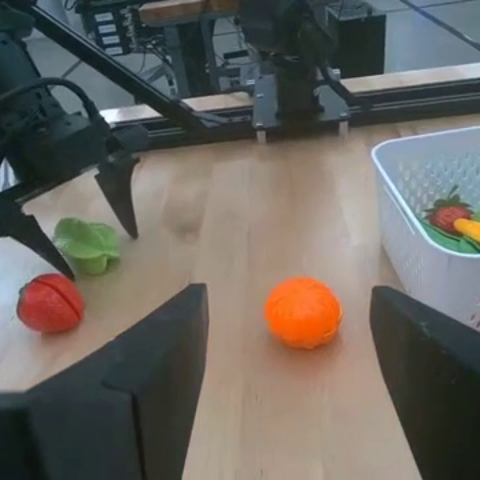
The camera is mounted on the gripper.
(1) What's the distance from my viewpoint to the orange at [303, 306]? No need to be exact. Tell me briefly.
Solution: Seen from the camera, the orange at [303, 306] lies at a depth of 11 in.
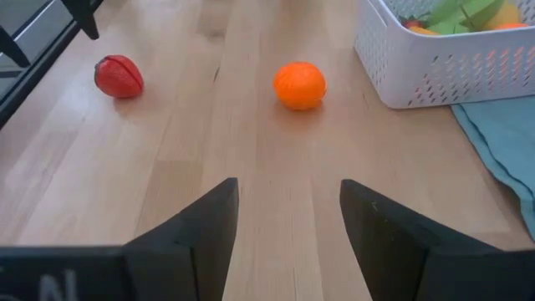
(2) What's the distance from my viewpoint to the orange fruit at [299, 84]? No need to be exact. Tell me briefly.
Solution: Seen from the camera, the orange fruit at [299, 84] lies at a depth of 10 in.
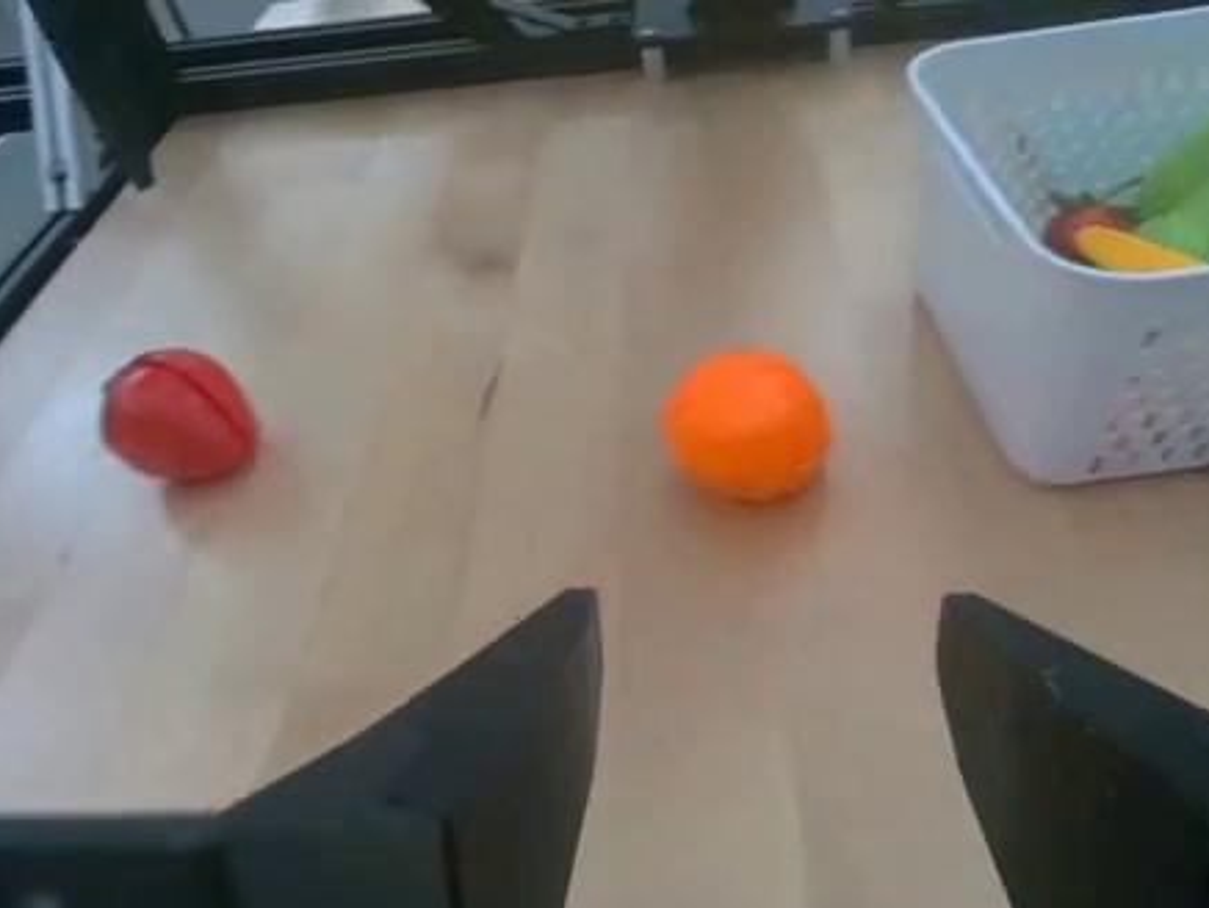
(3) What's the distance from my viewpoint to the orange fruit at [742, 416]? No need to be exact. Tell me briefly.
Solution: Seen from the camera, the orange fruit at [742, 416] lies at a depth of 11 in.
